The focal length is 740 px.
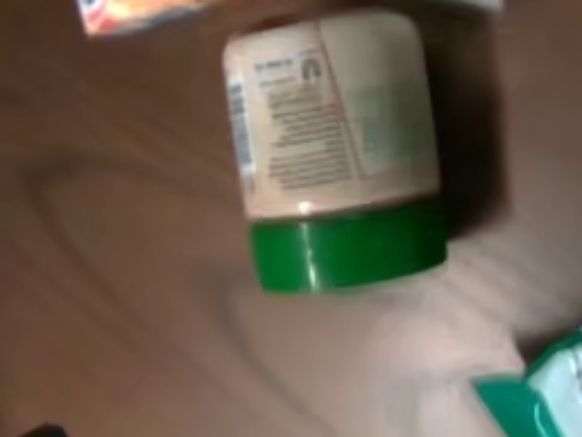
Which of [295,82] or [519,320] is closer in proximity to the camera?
[295,82]

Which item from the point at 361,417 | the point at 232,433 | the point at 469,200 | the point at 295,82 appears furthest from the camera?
the point at 232,433

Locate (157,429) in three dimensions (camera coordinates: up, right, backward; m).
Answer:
(-0.099, -0.060, -0.360)

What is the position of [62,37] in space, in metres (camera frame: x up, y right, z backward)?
(0.082, -0.101, -0.360)

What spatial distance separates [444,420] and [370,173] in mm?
116

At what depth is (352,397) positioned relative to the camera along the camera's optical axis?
303 millimetres

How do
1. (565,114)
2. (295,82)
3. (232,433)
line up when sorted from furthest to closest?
1. (232,433)
2. (565,114)
3. (295,82)

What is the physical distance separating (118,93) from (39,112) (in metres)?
0.049

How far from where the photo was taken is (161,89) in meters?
0.334

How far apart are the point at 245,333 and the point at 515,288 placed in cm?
12.2

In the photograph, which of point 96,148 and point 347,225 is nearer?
point 347,225

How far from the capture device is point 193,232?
1.098 ft

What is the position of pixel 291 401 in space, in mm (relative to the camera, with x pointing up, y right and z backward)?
(-78, 1, -318)

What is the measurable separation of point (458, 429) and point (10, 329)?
9.43 inches

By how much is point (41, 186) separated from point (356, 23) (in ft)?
0.698

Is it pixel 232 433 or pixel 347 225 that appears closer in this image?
pixel 347 225

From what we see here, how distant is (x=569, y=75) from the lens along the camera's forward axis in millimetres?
241

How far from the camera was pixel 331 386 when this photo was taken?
0.307 metres

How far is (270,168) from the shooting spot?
230 millimetres

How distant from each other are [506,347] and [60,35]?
0.245 meters

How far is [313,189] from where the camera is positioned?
0.224 metres

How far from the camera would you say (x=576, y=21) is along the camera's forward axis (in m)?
0.238

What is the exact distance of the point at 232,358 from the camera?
33.2 centimetres
